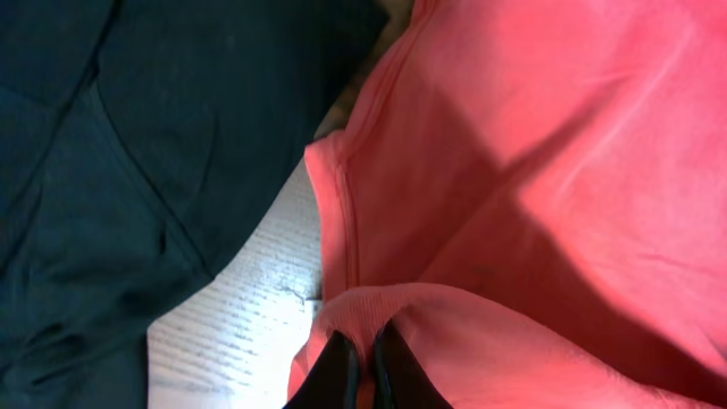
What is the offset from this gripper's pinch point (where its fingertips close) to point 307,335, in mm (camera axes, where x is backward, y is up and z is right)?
(-134, -47, -36)

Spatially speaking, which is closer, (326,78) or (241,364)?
(326,78)

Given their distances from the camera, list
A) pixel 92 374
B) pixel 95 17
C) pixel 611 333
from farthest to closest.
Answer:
1. pixel 611 333
2. pixel 92 374
3. pixel 95 17

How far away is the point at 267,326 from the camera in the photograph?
22.7cm

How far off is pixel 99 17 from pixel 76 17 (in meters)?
0.011

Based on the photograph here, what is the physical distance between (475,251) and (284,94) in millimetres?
144

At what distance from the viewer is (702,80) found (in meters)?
0.221

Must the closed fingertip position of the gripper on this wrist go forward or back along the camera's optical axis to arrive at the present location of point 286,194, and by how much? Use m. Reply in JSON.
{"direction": "forward", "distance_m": 0.123}

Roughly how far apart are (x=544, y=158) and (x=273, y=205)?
163 mm

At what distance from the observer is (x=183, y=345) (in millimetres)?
225

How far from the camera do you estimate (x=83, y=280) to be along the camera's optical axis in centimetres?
20.2

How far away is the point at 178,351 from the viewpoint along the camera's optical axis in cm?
22.5

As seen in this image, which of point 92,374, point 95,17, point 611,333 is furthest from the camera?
point 611,333

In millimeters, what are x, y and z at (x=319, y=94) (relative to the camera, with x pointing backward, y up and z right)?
(-209, 62, -26)

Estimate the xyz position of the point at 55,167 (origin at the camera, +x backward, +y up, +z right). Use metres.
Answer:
(-0.197, 0.020, -0.168)

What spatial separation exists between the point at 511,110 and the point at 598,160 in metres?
0.063

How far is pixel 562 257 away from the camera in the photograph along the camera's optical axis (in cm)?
23.0

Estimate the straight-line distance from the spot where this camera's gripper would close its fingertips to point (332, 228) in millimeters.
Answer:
122

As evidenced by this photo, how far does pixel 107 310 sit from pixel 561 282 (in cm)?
27.1

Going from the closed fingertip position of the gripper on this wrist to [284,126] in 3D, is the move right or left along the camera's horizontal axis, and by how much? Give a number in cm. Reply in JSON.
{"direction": "left", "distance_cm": 4.5}

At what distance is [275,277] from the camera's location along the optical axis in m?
0.224

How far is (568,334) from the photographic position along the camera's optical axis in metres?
0.239

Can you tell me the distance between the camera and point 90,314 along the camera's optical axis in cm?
20.4

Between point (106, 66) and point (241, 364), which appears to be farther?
point (241, 364)

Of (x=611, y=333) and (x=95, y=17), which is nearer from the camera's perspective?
(x=95, y=17)

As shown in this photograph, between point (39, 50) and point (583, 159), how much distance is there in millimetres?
306

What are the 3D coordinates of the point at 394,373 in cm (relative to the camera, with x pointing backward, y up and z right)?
(-6.4, -2.9, 0.5)
